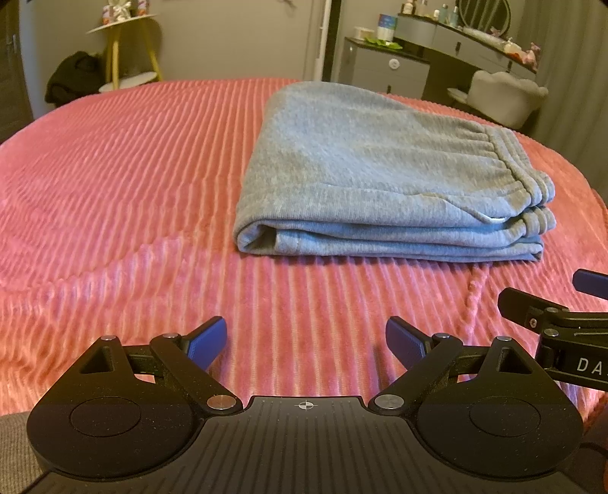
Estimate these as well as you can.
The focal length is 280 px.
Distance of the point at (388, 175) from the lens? 9.1 in
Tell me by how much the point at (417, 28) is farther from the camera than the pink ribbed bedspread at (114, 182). 31.1 in
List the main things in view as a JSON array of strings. ["folded grey cloth", "pink ribbed bedspread", "black gripper with blue fingertips", "small round side table", "vanity table", "mirror", "pale scalloped chair", "grey drawer unit", "curtain"]
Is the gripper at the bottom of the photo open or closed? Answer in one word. Open
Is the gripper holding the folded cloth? No, the gripper isn't holding the cloth.
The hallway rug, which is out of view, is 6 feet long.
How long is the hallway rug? 6 feet
